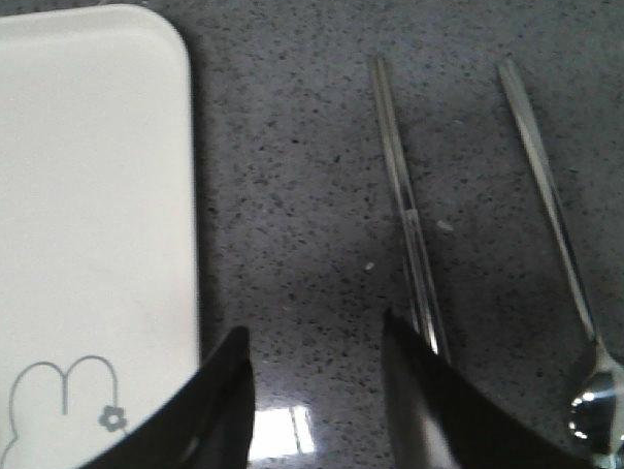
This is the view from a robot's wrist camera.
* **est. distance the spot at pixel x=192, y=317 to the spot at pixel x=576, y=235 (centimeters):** 17.1
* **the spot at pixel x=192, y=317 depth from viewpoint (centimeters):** 21.7
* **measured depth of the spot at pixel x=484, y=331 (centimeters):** 22.2
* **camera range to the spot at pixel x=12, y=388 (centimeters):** 22.5
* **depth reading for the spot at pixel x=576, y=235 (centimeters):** 22.6
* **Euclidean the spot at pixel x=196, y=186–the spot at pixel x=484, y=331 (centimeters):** 14.4
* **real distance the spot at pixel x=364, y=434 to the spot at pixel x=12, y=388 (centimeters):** 15.4
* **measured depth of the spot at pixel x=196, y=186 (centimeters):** 23.5
